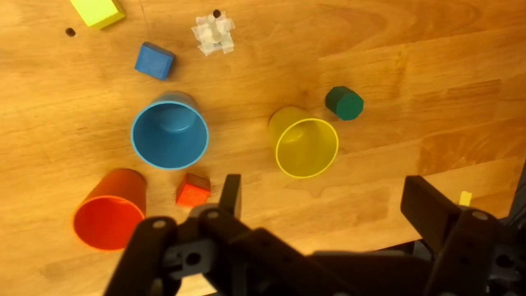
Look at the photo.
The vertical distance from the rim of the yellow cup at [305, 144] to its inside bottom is 3.3 inches.
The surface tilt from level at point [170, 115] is 3°.
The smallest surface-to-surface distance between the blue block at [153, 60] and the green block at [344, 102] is 8.1 inches.
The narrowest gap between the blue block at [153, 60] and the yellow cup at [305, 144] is 5.3 inches.
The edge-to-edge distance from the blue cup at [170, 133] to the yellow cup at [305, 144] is 3.0 inches.
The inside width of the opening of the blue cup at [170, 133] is 2.9 inches.
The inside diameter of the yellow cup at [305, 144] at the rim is 2.9 inches.
